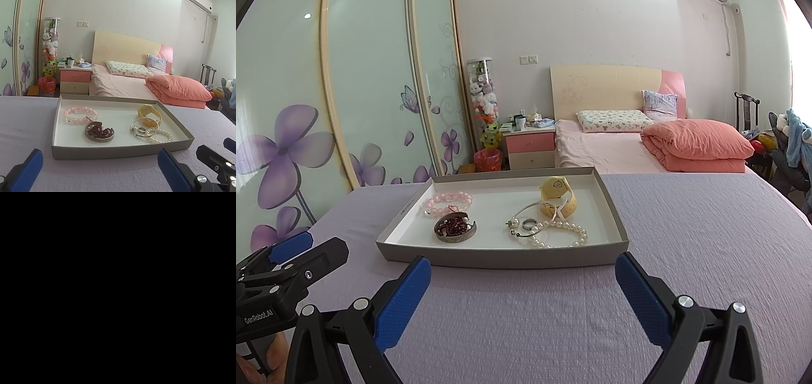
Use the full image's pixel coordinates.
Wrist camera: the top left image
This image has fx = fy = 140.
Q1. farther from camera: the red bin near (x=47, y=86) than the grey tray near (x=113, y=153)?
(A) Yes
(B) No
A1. A

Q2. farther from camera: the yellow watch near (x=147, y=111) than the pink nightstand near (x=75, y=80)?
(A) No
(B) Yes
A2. A

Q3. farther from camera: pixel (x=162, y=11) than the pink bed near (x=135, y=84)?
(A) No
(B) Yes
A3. B

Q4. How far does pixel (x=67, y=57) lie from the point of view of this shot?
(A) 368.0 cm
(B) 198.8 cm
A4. B

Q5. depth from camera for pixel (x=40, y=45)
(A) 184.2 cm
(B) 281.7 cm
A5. A

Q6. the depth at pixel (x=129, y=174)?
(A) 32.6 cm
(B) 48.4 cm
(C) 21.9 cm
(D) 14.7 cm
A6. C

